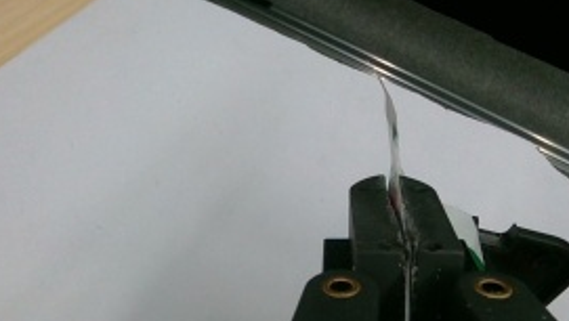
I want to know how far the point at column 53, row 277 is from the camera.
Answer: The depth is 28.9 centimeters.
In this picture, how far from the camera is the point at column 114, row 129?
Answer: That's 35.6 centimeters.
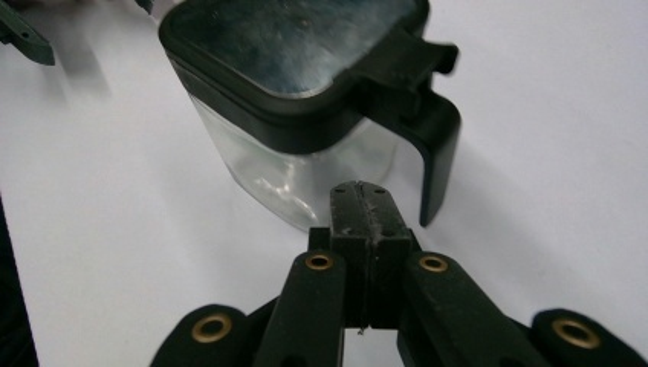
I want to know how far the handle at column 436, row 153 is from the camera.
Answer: The depth is 9.9 centimeters.
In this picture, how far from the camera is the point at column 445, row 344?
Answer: That's 5.3 centimeters.
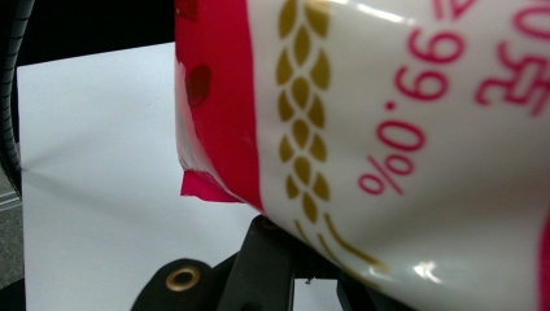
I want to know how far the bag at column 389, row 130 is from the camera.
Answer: The depth is 4.5 centimeters.
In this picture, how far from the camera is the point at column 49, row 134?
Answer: That's 25.4 centimeters.
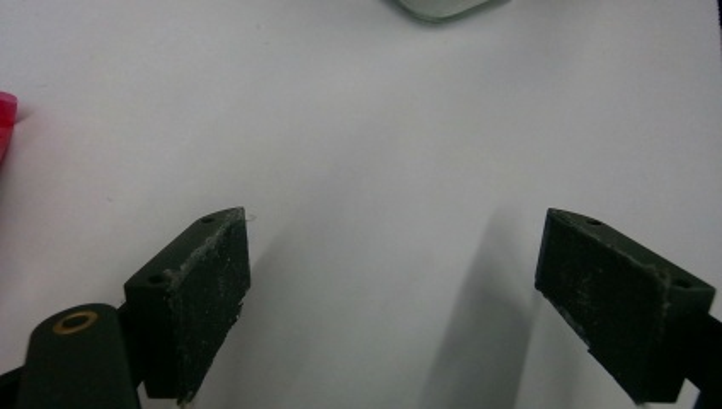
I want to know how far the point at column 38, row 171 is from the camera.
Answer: The depth is 11.8 centimeters.
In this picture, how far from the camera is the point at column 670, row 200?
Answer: That's 13.1 centimeters.
